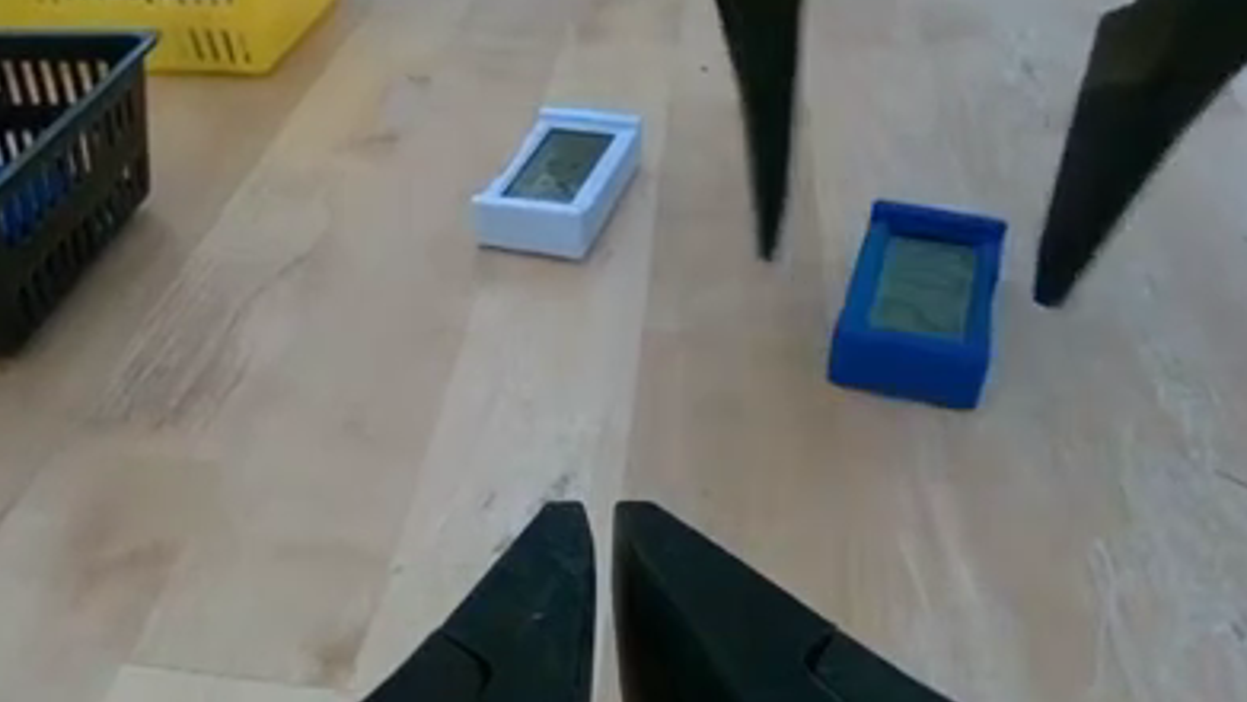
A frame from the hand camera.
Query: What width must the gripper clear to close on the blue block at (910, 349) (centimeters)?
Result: 3.3 centimeters, roughly.
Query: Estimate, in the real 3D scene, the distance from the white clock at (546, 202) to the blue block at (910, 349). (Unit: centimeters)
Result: approx 10.9 centimeters
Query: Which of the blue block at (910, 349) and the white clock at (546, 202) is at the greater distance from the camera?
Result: I think the white clock.
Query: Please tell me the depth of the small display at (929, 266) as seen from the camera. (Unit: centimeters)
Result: Its depth is about 26.6 centimeters.
